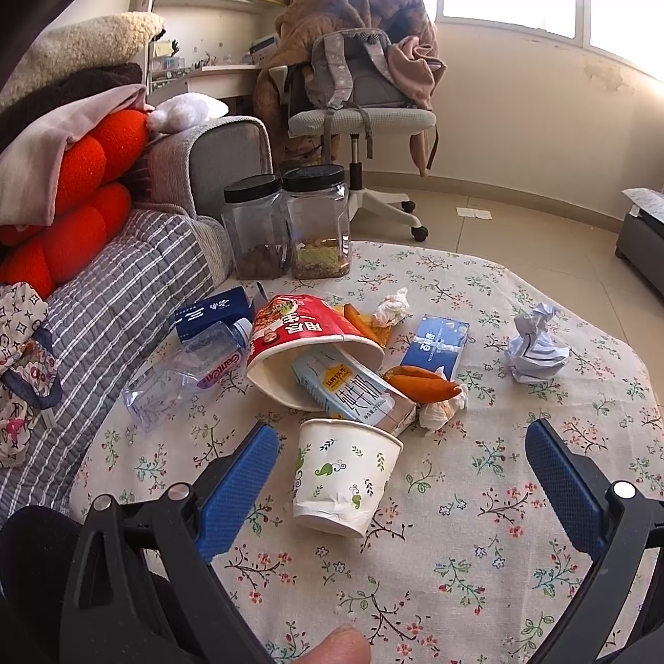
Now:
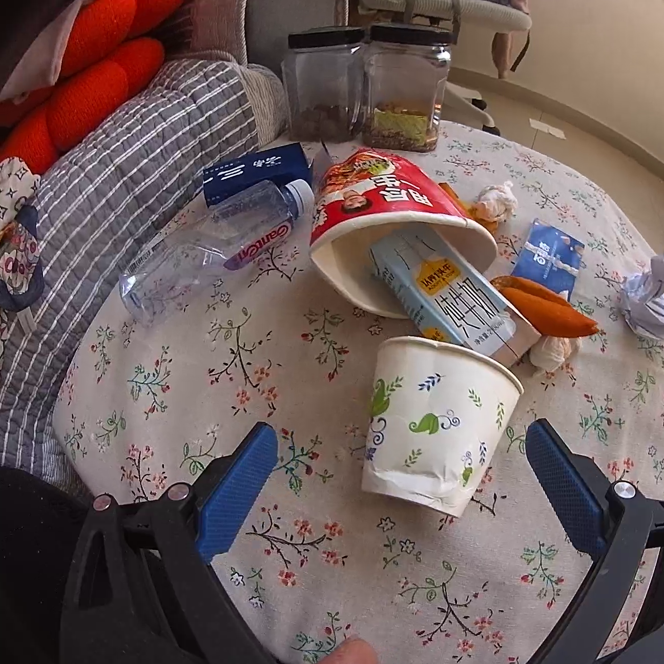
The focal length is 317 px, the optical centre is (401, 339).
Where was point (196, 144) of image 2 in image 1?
[166, 289]
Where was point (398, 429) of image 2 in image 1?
[309, 475]
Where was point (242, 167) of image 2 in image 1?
[202, 310]
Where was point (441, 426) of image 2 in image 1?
[334, 470]
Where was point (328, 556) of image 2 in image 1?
[282, 577]
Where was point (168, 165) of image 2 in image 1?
[147, 307]
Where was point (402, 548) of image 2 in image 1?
[336, 569]
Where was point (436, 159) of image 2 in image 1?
[349, 281]
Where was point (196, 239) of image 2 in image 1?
[175, 366]
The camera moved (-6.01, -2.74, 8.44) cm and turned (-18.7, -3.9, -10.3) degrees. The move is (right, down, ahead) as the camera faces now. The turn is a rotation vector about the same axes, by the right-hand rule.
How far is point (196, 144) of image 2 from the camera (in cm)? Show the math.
Match in image 1: (166, 289)
Lens distortion: too large to triangulate
Depth: about 24.2 cm
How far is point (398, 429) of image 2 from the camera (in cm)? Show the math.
Match in image 1: (309, 475)
Lens distortion: too large to triangulate
Depth: about 14.3 cm
